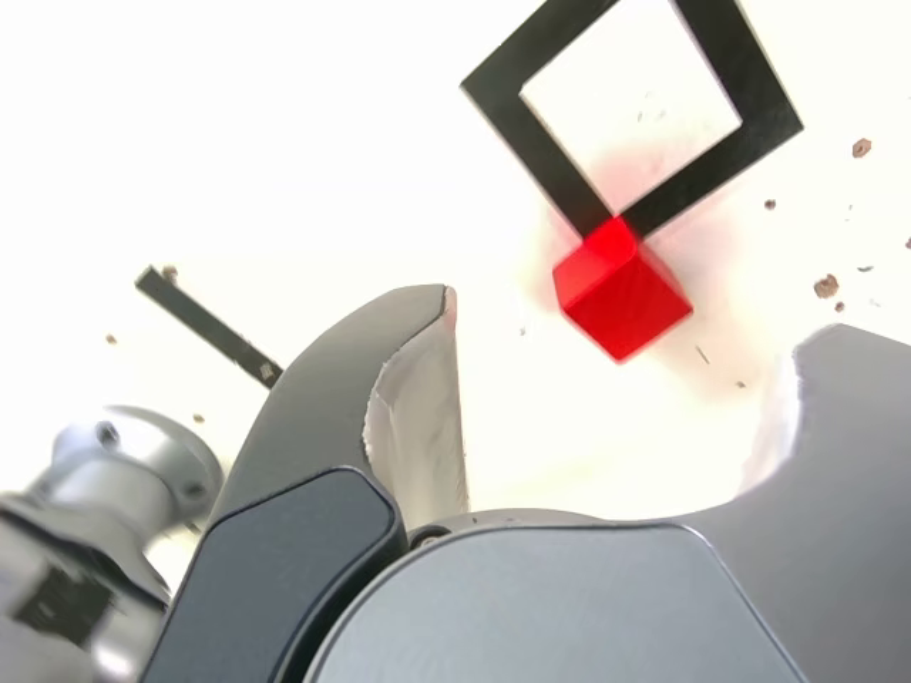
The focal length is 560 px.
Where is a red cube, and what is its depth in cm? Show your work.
Position in the image: (618, 292)
Opposite edges: (578, 249), (657, 335)
Apparent size = √((657 − 578)² + (335 − 249)²) = 117 px
Actual size ≈ 5.2 cm
Distance from the camera = focal length × actual size ÷ apparent size = 560 × 5.2 ÷ 117 = 24.9 cm
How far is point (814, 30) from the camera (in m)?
0.207
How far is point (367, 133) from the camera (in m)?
0.238
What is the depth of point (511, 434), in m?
0.328
